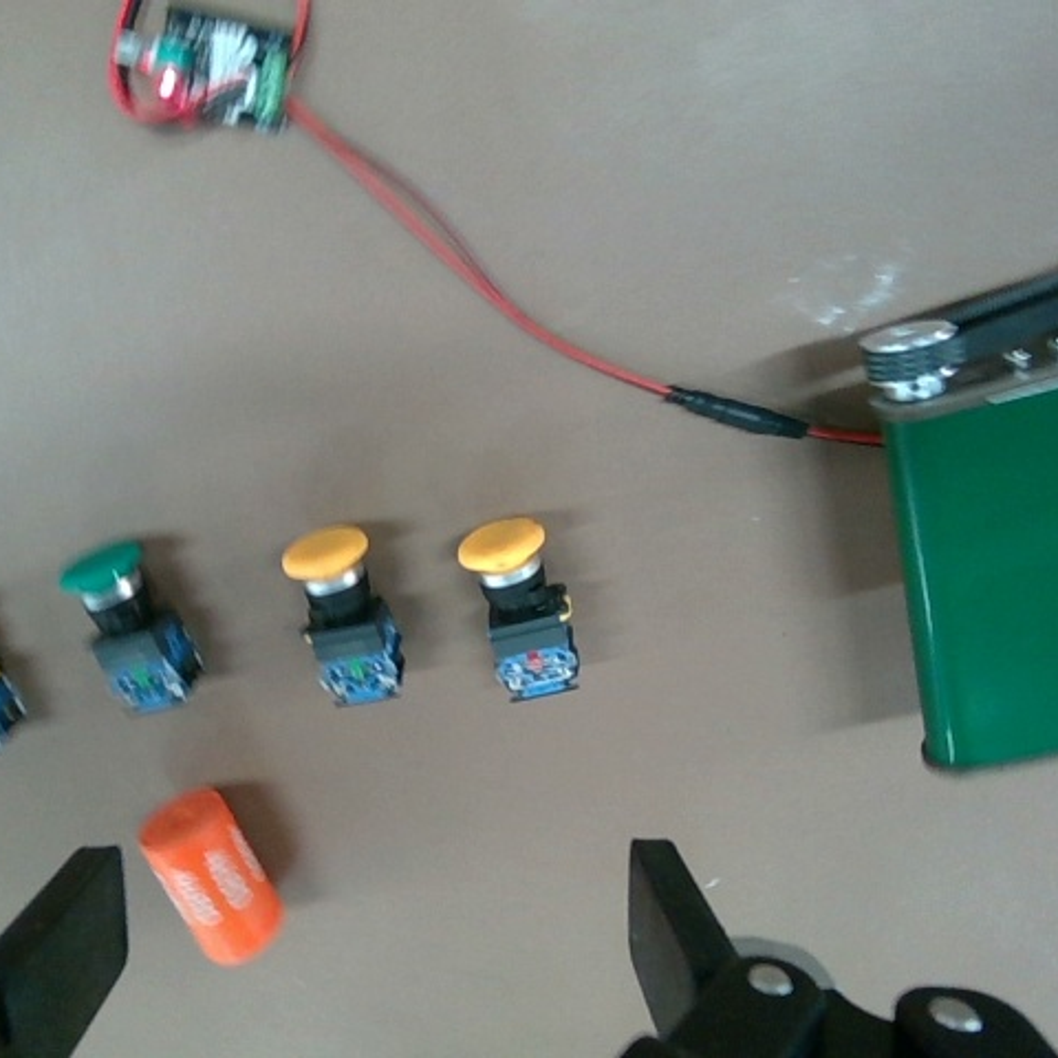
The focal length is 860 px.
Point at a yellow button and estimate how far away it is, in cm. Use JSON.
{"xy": [329, 552], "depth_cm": 37.1}
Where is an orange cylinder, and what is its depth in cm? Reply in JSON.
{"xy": [197, 849], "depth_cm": 42.5}
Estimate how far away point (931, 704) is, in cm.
33.4
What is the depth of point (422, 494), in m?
0.387
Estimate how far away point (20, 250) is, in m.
0.357
